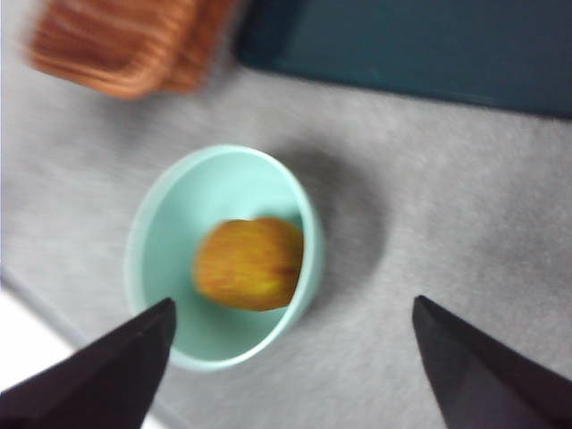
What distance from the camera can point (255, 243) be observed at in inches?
8.88

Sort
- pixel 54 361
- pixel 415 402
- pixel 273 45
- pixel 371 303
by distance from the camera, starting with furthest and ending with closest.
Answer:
pixel 54 361 > pixel 273 45 > pixel 371 303 > pixel 415 402

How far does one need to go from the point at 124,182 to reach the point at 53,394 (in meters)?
0.301

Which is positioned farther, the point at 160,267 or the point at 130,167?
the point at 130,167

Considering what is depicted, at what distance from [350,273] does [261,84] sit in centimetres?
15.7

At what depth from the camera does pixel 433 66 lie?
0.785 ft

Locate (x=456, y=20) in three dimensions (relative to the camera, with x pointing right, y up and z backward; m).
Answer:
(0.096, 0.114, -0.240)

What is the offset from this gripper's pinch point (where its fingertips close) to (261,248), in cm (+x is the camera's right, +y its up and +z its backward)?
(-1.9, 1.0, -10.0)

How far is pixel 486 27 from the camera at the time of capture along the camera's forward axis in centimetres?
23.0

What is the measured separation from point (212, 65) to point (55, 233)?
0.215m

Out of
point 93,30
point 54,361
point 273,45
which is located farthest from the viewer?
point 93,30

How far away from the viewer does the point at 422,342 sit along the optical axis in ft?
0.367

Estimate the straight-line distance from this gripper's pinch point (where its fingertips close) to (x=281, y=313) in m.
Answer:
0.128

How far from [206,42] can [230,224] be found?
159mm

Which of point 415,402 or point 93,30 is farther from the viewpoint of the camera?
point 93,30

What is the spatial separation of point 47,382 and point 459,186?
0.205m

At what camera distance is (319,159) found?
0.266 meters

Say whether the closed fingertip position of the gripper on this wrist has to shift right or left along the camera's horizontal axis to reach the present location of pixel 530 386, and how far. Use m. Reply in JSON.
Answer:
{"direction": "right", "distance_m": 0.042}

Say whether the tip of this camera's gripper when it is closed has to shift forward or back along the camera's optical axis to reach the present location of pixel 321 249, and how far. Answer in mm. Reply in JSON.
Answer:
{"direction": "forward", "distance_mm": 113}

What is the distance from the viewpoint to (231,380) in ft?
0.865

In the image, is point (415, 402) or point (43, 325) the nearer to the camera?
point (415, 402)

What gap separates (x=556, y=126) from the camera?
0.206m

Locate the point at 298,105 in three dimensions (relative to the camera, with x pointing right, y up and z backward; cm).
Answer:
(0.4, 7.6, -28.2)

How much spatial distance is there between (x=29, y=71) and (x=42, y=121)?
0.283 ft

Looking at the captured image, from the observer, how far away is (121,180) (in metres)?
0.352

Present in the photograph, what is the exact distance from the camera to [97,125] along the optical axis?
1.260 ft

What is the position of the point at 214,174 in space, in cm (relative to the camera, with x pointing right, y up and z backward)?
(-4.8, 2.4, -24.8)
